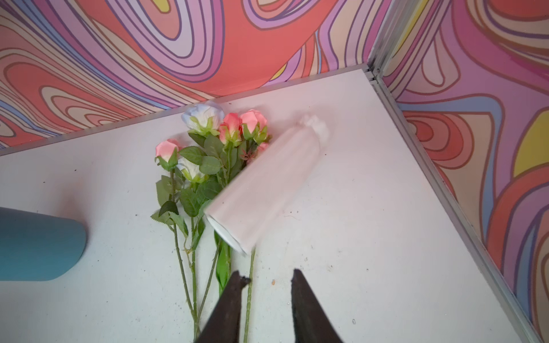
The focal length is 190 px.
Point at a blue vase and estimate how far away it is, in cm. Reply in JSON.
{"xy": [43, 242], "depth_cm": 30.0}
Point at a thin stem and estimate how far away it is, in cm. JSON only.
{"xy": [218, 250], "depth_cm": 32.7}
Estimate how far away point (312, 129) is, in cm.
37.4
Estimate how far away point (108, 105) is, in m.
0.465
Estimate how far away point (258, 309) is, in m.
0.303
